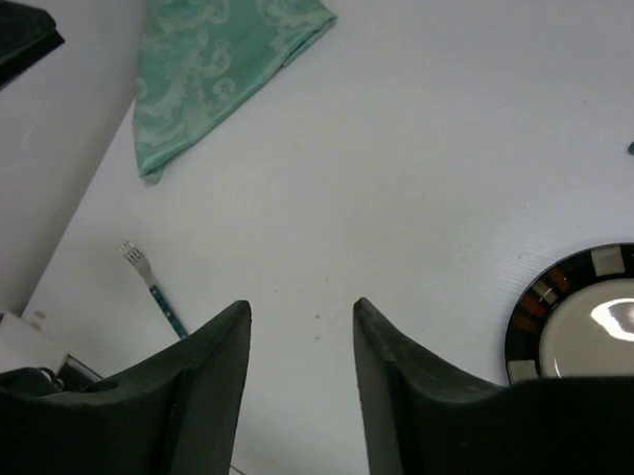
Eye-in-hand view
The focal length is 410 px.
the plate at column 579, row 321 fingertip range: 14.6 in
